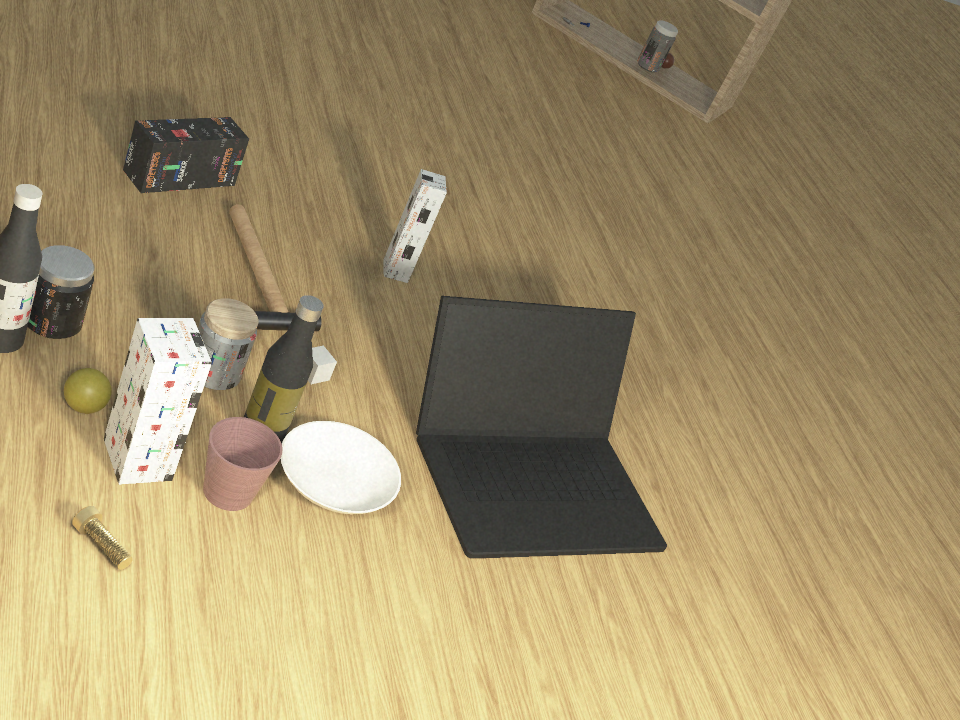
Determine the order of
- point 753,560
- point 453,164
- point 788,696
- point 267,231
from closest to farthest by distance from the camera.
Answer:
point 788,696
point 753,560
point 267,231
point 453,164

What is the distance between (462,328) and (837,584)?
0.689m

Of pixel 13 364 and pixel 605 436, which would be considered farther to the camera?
pixel 605 436

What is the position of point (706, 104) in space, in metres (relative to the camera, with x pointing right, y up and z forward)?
(0.559, 0.630, 3.132)

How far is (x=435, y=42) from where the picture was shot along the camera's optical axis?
2.841 metres

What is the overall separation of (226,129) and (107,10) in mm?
538

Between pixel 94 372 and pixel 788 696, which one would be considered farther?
pixel 788 696

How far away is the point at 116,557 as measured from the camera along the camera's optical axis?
141.1cm

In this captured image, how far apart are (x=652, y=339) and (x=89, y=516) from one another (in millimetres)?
1113

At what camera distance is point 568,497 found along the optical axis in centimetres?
179.5

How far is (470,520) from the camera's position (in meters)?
1.684

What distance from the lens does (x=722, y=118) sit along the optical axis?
123.83 inches

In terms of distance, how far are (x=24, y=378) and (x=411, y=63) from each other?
1.365m

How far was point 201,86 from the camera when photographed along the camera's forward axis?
2.305m

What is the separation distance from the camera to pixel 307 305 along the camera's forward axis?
1.534 metres

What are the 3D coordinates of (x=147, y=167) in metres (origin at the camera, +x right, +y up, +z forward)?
(-0.512, 0.296, 1.955)

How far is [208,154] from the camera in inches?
79.29
